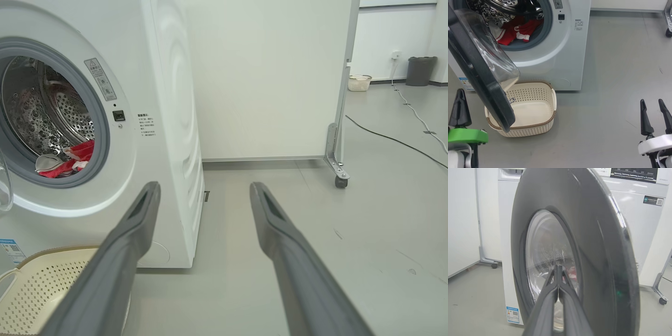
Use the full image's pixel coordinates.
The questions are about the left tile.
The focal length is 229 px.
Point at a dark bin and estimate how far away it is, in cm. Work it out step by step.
Pixel: (420, 69)
Endpoints: (407, 69), (432, 72)
Size in the image = √((432 - 407)² + (72 - 69)²) = 25 px
Actual size ≈ 24.2 cm
Distance from the camera = focal length × actual size / size in the image = 229 × 24.2 / 25 = 221.7 cm
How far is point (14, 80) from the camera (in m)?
0.56
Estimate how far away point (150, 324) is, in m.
0.53
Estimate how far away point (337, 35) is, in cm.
78.7
